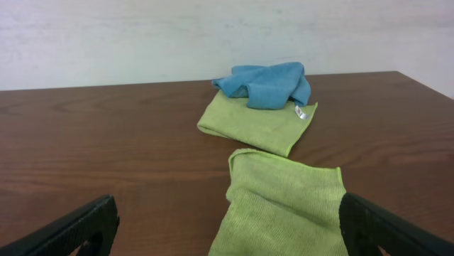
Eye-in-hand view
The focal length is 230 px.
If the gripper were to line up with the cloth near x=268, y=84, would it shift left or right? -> right
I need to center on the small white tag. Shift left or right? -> right
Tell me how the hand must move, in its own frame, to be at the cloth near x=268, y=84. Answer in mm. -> 84 millimeters right, 43 millimeters down, 381 millimeters forward
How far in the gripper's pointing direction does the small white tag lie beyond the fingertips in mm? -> 339 millimeters
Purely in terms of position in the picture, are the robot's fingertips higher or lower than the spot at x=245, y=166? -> lower
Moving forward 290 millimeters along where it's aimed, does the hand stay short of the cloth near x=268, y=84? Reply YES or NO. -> YES
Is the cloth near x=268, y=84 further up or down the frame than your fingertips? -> up
